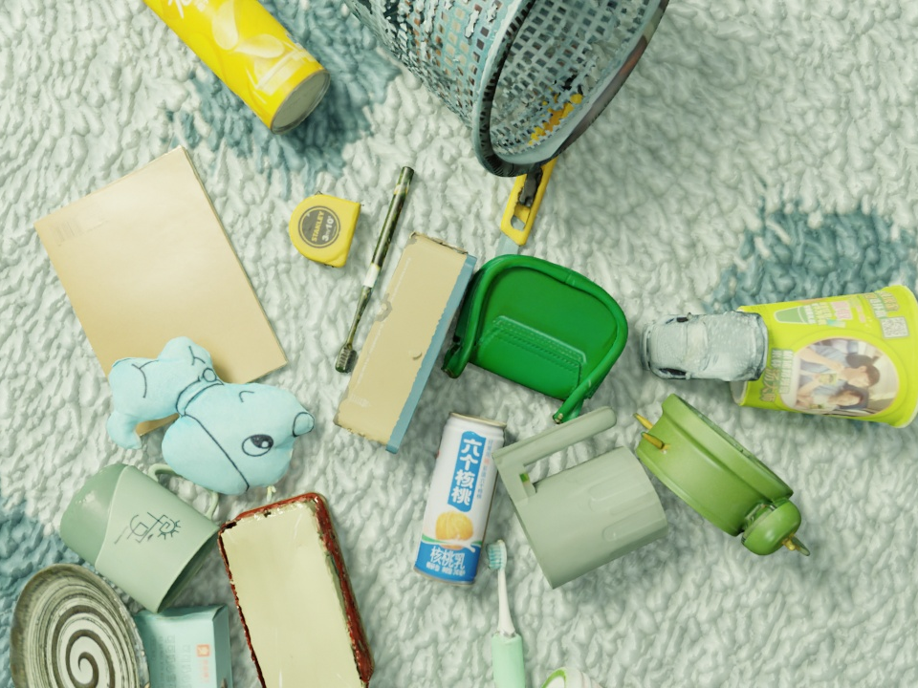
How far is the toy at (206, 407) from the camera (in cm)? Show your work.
Edge pixels: (108, 373), (288, 468)
True span ≈ 16.9 cm
Span in pixels = √((288 − 108)² + (468 − 373)²) = 204 px
Focal length ≈ 880 px
Depth = focal length × true span ÷ span in pixels = 880 × 16.9 ÷ 204 = 72.9 cm
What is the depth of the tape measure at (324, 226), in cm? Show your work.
Edge pixels: (330, 195), (313, 261)
True span ≈ 5.8 cm
Span in pixels = √((330 − 313)² + (261 − 195)²) = 68 px
Depth = focal length × true span ÷ span in pixels = 880 × 5.8 ÷ 68 = 75.1 cm
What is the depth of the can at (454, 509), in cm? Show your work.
Edge pixels: (476, 417), (443, 580)
True span ≈ 13.8 cm
Span in pixels = √((476 − 443)² + (580 − 417)²) = 166 px
Depth = focal length × true span ÷ span in pixels = 880 × 13.8 ÷ 166 = 73.2 cm
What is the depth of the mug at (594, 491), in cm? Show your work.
Edge pixels: (553, 426), (615, 559)
True span ≈ 11.7 cm
Span in pixels = √((615 − 553)² + (559 − 426)²) = 147 px
Depth = focal length × true span ÷ span in pixels = 880 × 11.7 ÷ 147 = 70.0 cm
